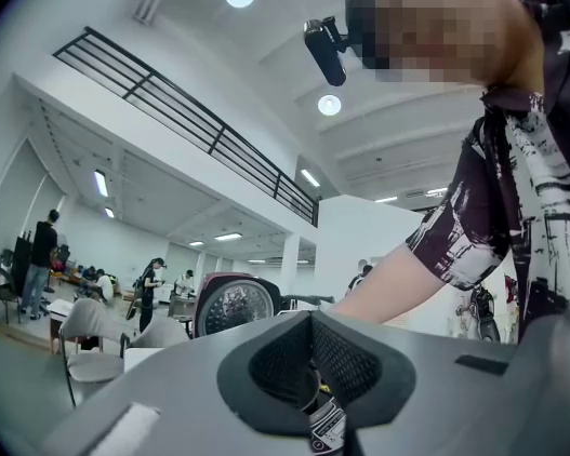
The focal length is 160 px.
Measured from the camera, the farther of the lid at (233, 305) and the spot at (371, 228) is the spot at (371, 228).
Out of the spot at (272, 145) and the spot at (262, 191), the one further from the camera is the spot at (272, 145).
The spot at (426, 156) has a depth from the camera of 4.49m.
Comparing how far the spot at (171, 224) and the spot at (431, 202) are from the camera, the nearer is the spot at (171, 224).
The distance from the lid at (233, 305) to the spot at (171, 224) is 5.48m.
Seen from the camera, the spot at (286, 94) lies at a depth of 4.09m.
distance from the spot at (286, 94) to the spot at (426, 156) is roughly 5.42m
